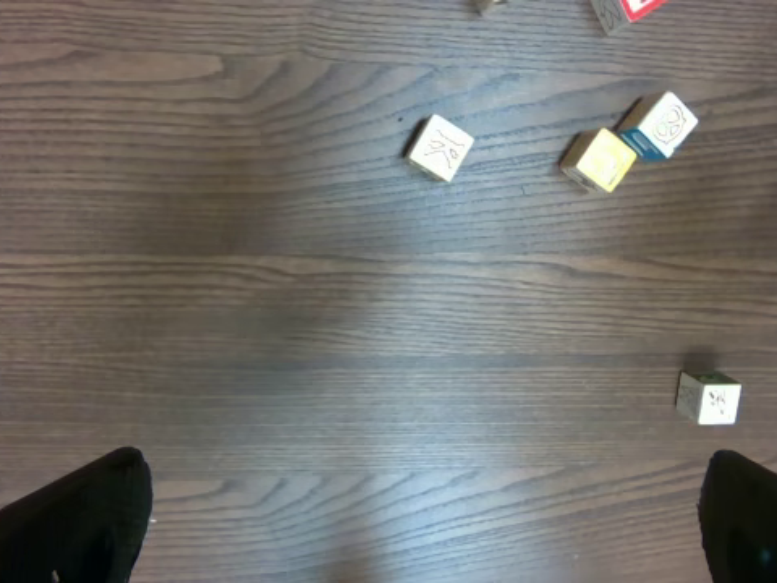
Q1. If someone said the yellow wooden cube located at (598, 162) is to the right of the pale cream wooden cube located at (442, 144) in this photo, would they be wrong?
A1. no

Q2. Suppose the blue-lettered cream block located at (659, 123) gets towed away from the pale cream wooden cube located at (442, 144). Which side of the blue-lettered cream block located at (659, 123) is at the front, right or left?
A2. right

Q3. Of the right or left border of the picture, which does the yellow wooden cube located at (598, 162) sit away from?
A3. left

